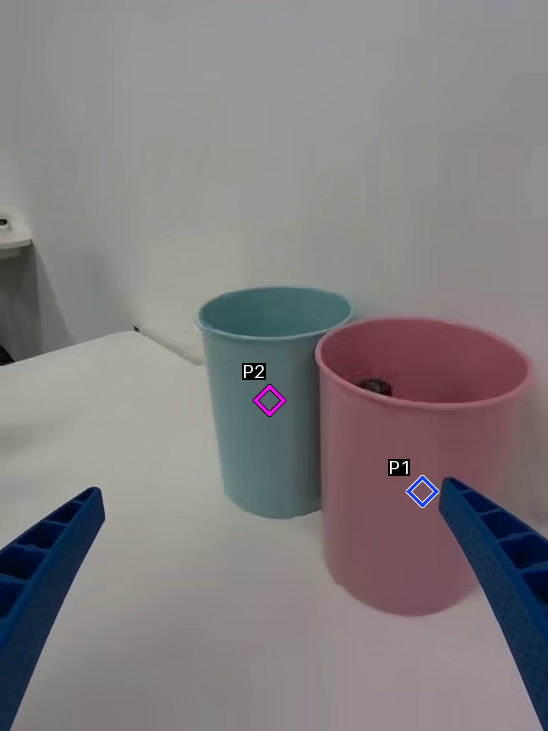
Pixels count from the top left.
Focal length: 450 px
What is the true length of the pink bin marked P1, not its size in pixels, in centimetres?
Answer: 26 cm.
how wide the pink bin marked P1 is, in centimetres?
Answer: 14 cm.
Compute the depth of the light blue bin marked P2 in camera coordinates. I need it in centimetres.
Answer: 43 cm.
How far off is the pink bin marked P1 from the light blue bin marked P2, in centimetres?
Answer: 16 cm.
